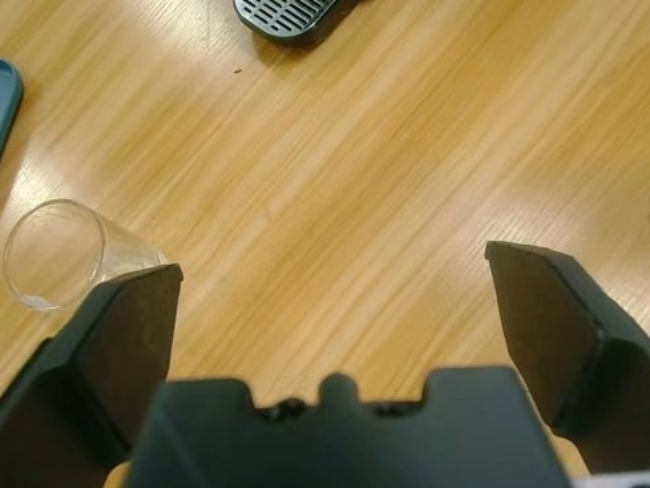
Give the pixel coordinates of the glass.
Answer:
(68, 255)

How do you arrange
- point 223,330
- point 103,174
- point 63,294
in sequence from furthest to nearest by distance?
1. point 103,174
2. point 63,294
3. point 223,330

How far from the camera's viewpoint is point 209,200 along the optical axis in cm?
34.2

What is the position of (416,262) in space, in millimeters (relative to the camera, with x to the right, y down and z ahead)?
(71, 14, 302)

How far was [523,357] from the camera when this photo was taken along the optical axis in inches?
3.80

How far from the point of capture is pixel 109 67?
1.291 feet

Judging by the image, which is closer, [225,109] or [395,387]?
[395,387]

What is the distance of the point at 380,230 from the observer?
31.3cm

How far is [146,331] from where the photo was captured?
0.322 feet

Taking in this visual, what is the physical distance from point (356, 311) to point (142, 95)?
0.28 m

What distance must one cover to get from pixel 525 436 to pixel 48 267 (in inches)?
14.13

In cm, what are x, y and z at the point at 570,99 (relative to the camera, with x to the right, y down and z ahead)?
(19.3, -11.3, 31.9)

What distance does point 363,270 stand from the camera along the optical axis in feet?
1.01

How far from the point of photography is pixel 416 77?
1.128ft

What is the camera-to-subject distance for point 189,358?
30.8 centimetres

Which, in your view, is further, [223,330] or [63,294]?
[63,294]

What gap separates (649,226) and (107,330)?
0.35m

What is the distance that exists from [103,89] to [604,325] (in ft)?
1.43
